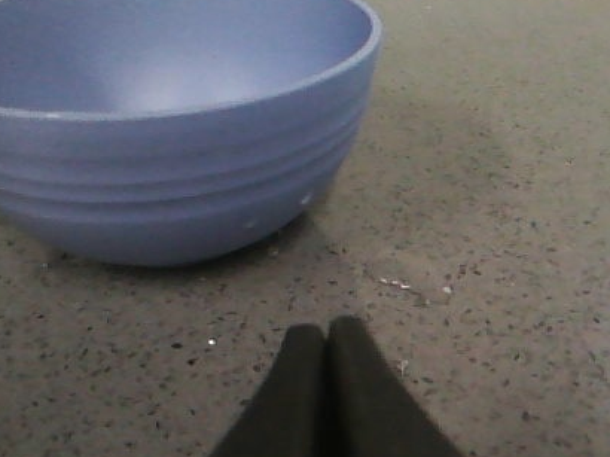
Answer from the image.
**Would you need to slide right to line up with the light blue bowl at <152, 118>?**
No.

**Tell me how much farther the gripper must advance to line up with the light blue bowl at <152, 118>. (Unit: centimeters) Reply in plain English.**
The light blue bowl at <152, 118> lies ahead of the gripper tips, along the gripper axis, by 8.1 centimeters.

